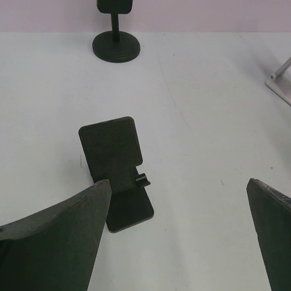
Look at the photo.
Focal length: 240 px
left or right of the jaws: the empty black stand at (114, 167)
left
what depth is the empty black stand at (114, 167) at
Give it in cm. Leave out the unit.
31.4
